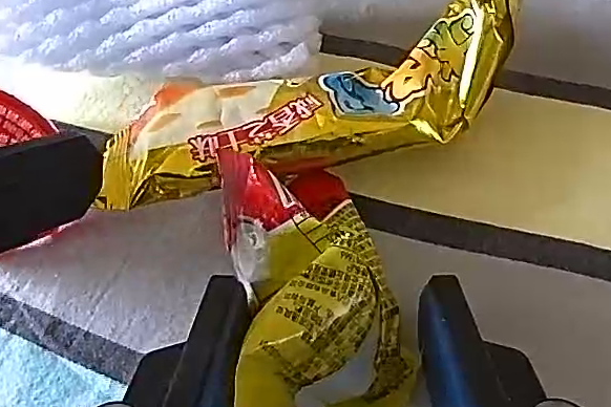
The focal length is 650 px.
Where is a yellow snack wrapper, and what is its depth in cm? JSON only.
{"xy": [345, 115], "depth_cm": 14.0}
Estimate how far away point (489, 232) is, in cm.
14.0
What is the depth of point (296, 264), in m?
0.114
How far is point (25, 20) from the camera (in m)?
0.154
